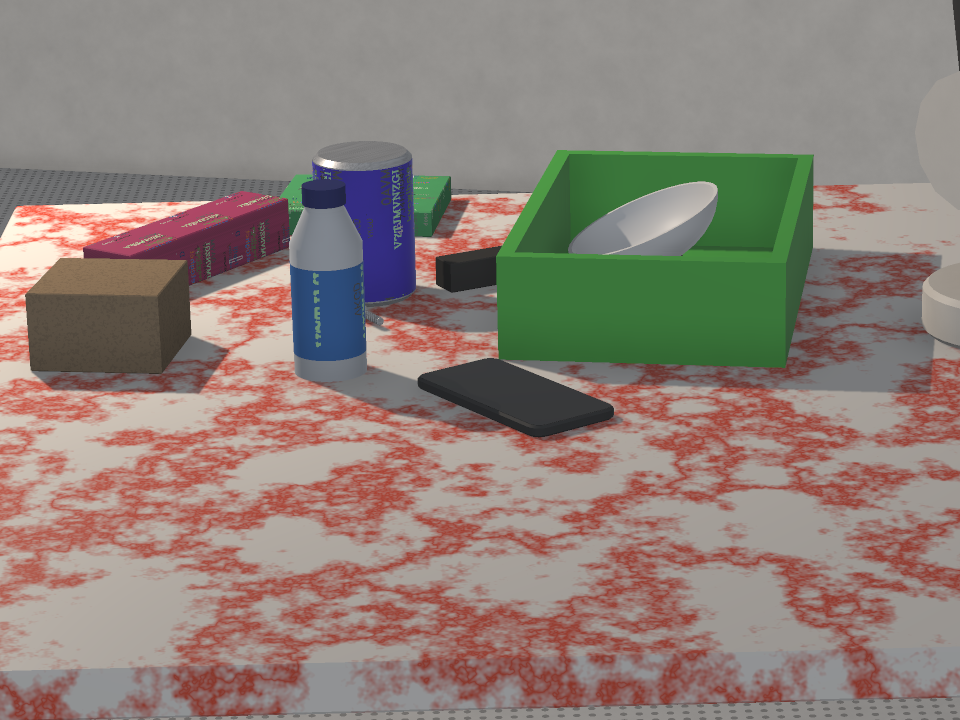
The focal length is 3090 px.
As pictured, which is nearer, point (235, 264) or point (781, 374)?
point (781, 374)

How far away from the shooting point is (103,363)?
215.2cm

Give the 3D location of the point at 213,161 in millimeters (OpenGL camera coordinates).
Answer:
(-497, 370, -5766)

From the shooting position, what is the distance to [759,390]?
2.08m

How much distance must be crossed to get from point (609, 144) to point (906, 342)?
3399mm

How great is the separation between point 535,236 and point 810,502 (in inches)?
17.09

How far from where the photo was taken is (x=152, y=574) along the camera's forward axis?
1.79 meters

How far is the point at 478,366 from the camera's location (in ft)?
6.96

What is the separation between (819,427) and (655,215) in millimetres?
394

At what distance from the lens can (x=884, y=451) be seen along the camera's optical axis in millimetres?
1964

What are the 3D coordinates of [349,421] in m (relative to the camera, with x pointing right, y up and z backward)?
(-0.086, -0.041, -2.044)

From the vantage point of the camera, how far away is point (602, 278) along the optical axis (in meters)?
2.13

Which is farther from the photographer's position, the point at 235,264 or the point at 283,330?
the point at 235,264

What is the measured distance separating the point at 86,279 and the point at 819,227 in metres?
0.62

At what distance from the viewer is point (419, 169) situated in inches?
223.01

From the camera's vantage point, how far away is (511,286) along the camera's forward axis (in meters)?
2.14

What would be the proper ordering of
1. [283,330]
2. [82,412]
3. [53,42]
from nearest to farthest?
[82,412] → [283,330] → [53,42]
